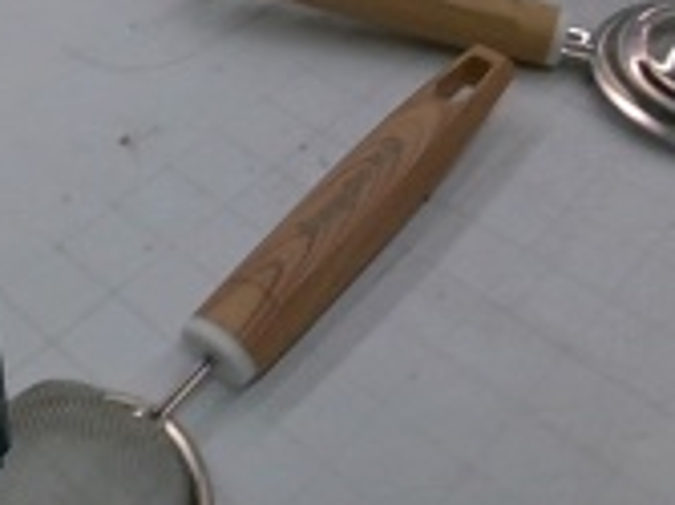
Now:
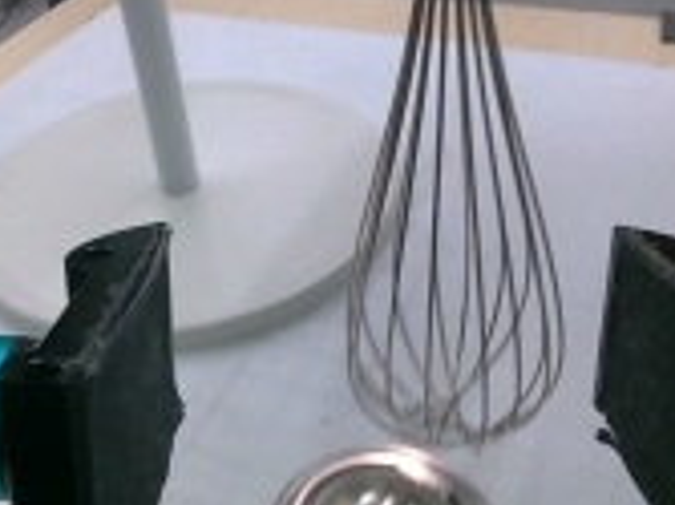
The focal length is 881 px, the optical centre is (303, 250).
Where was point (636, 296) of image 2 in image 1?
on the gripper
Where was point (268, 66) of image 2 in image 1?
out of view
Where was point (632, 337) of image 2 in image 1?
on the gripper
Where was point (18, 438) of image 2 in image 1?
on the gripper
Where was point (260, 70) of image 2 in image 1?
out of view
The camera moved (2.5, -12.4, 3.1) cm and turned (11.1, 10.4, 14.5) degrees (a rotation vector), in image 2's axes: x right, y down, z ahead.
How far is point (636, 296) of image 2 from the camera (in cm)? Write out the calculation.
Same point in image 1: it moves with the camera, so can't triangulate
Depth by eye ≈ 9.4 cm
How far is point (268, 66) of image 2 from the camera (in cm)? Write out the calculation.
Same point in image 1: out of view, so can't triangulate
Depth by eye ≈ 54.1 cm
